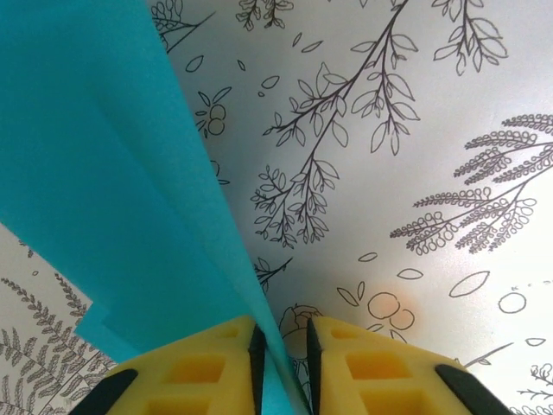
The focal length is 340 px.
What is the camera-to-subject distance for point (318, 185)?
0.095 metres

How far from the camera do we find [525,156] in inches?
3.16

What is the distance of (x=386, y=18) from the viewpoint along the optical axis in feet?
0.271

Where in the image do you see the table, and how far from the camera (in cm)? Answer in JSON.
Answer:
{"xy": [416, 130], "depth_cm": 8.5}

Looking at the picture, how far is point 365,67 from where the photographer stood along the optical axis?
0.086 metres

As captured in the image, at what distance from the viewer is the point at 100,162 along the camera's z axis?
104 mm

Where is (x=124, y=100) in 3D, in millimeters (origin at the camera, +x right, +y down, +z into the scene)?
(-45, -31, 97)

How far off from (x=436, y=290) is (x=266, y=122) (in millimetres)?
66

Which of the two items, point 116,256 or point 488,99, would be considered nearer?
point 488,99

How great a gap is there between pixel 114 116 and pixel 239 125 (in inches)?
1.48

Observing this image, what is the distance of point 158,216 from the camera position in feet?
0.346

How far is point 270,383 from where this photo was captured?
106mm

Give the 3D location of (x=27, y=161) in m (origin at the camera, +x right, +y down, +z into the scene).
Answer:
(-0.081, -0.015, 0.107)

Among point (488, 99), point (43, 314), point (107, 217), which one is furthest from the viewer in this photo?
point (43, 314)

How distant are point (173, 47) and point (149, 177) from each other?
0.039m

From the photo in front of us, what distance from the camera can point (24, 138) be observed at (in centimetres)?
10.5

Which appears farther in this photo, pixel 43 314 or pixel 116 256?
pixel 43 314

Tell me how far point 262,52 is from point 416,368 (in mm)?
84
